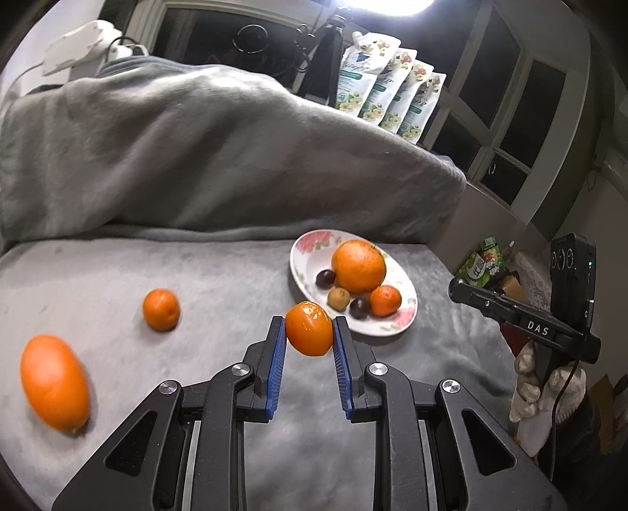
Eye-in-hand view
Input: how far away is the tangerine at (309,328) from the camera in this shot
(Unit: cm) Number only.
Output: 11
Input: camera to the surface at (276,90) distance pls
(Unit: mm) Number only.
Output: 223
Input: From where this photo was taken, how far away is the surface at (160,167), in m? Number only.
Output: 0.21
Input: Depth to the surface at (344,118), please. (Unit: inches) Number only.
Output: 11
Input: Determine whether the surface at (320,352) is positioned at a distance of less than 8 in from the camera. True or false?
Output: true
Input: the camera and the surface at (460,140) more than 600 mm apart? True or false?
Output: true
